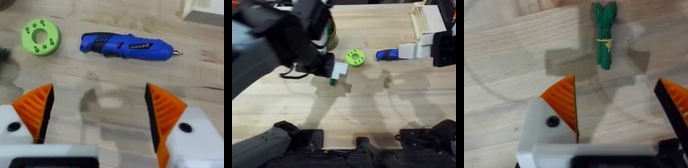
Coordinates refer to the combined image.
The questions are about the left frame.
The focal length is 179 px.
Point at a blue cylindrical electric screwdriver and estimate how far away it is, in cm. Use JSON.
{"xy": [127, 45], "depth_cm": 38.1}
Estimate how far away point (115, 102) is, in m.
0.413
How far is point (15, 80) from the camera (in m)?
0.430
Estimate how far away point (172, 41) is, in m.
0.420
